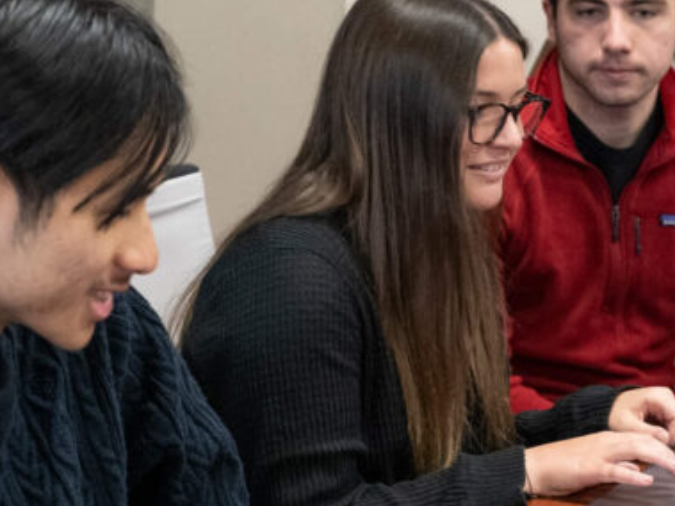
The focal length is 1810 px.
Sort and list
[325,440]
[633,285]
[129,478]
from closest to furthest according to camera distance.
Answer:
[129,478] → [325,440] → [633,285]

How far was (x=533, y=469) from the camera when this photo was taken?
1.73 metres

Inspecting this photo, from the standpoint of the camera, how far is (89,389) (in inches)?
53.1

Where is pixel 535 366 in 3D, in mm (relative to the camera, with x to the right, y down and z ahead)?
(272, 156, 2561)

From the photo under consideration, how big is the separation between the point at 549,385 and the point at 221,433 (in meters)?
1.14

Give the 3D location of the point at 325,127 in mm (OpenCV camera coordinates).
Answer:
(-13, -131, 1888)

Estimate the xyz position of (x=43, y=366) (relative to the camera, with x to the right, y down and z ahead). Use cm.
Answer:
(-21, 8, 131)

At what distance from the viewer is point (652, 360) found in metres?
2.59

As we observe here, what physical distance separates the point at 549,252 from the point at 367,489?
871mm

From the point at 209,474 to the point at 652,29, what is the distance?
1.30 meters

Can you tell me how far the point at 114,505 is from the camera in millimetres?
1347

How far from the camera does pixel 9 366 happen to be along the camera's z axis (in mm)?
1249

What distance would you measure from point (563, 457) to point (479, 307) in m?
0.21

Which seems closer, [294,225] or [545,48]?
[294,225]

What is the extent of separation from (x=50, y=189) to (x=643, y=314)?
157 centimetres

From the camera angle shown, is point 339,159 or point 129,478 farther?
point 339,159

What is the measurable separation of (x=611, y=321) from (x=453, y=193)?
2.55 ft

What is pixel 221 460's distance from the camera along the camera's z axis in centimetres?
146

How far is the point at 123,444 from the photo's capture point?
1366 millimetres

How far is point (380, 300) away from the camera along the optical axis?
70.7 inches

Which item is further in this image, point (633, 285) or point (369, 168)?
point (633, 285)

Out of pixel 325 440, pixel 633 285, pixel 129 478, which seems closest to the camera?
pixel 129 478

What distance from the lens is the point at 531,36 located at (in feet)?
11.6
